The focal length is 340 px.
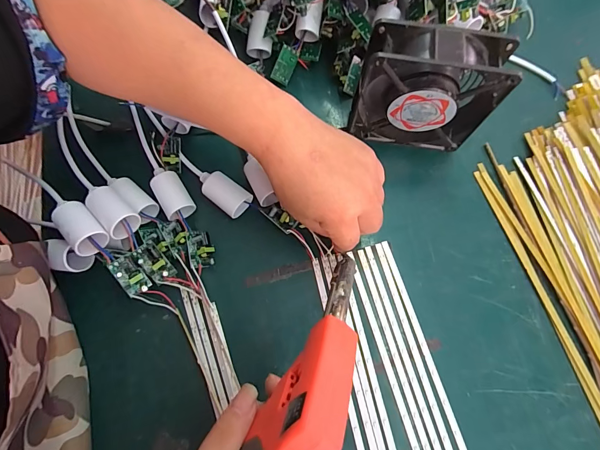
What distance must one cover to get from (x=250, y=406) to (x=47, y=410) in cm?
16.8

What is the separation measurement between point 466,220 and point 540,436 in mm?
201

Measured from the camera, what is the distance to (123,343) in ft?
0.996

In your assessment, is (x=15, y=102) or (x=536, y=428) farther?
(x=536, y=428)

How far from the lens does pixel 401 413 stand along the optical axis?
298mm

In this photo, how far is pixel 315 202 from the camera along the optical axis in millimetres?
255

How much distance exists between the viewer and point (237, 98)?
0.246 metres

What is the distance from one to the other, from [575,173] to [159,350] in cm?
44.8

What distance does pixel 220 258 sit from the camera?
0.330m

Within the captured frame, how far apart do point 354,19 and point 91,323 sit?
0.394m

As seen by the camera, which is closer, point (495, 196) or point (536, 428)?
point (536, 428)

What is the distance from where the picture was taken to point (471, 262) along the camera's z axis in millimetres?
339

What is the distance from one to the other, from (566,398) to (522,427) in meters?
0.050

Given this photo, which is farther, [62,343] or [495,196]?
[495,196]

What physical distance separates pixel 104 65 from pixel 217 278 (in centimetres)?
19.7

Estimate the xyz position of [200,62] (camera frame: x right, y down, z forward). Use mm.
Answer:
(-73, -119, 248)

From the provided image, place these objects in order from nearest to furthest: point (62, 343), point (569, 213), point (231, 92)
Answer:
point (231, 92), point (62, 343), point (569, 213)

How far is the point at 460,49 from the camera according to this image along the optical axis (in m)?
0.264

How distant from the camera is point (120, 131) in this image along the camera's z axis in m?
0.363

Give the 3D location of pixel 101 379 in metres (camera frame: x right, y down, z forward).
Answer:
(-0.171, 0.133, 0.292)

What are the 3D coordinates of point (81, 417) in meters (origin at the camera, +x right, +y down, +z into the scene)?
(-0.179, 0.157, 0.278)

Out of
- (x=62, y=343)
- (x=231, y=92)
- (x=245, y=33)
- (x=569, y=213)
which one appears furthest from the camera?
(x=245, y=33)

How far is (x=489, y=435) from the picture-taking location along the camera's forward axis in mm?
295
